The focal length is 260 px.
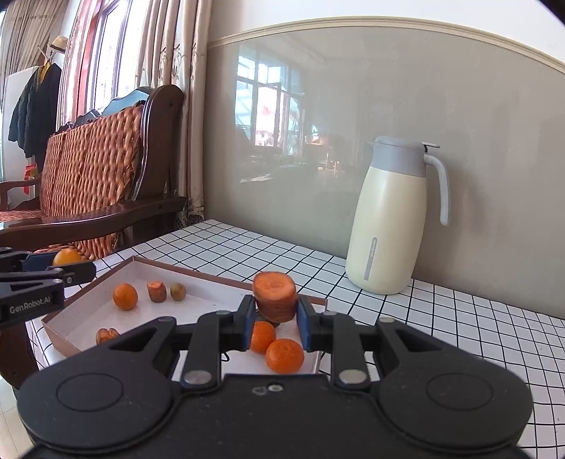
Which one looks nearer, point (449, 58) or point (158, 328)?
point (158, 328)

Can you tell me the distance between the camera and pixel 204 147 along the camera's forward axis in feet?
2.470

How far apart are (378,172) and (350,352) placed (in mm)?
392

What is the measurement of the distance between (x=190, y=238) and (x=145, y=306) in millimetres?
282

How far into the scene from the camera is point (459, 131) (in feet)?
1.303

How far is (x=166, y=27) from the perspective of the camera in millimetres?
592

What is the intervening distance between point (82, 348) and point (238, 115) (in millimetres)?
649

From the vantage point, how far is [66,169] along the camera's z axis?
977mm

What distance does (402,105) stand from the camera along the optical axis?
0.445 m

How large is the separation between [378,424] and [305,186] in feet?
1.978

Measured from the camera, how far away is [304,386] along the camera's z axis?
55 mm

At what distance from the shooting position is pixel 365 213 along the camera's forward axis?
428 millimetres

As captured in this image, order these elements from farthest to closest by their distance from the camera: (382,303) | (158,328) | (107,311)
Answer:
1. (382,303)
2. (107,311)
3. (158,328)

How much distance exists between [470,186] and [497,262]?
0.575 ft

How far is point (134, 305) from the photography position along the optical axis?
1.122 ft

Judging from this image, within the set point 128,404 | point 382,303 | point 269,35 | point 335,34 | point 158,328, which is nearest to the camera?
point 128,404

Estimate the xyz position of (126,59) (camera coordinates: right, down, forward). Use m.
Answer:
(-0.849, -1.030, 1.056)

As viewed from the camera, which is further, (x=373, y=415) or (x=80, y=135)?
(x=80, y=135)

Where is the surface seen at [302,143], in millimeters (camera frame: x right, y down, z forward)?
(63, -227, 592)

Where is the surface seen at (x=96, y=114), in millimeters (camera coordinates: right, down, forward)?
(-832, -582, 913)

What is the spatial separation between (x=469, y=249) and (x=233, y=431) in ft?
1.906

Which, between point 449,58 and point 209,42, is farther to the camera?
point 209,42

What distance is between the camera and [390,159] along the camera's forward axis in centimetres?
38.1
